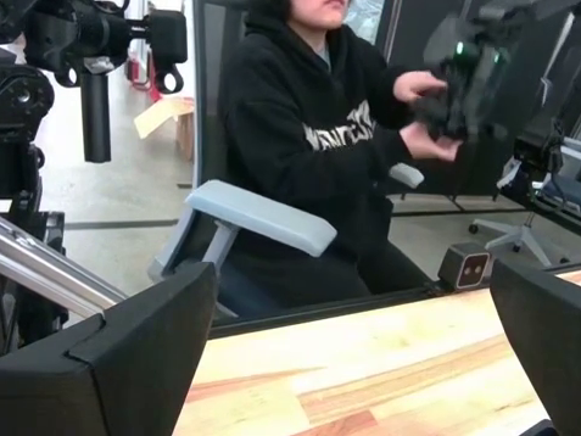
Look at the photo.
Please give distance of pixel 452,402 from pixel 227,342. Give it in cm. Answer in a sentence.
The actual distance between pixel 452,402 and pixel 227,342 is close to 20.4cm.
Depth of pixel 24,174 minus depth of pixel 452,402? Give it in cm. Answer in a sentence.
The difference in camera distance, pixel 24,174 minus pixel 452,402, is 10.6cm.
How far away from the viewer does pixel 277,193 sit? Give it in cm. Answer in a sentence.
From where the picture was taken, pixel 277,193 is about 63.6cm away.
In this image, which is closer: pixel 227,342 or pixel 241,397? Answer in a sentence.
Pixel 227,342 and pixel 241,397 differ in depth, and the closer of them is pixel 241,397.
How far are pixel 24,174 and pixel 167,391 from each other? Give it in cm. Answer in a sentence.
The estimated distance from pixel 167,391 to pixel 24,174 is 43.8cm.
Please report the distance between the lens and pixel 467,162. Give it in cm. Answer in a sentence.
In this image, the depth of pixel 467,162 is roughly 332.3cm.
